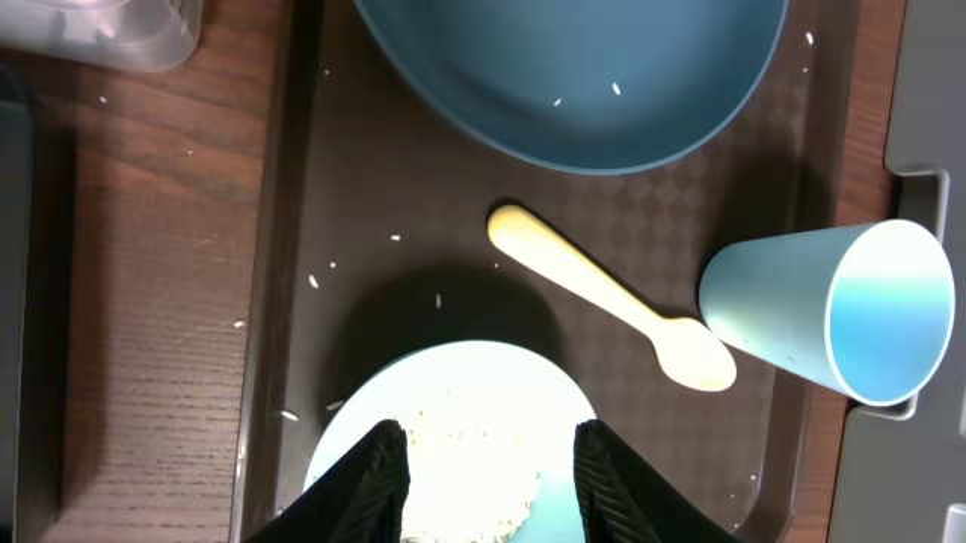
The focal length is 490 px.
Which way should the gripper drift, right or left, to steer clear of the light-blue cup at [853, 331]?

left

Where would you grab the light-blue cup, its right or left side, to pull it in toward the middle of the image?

left

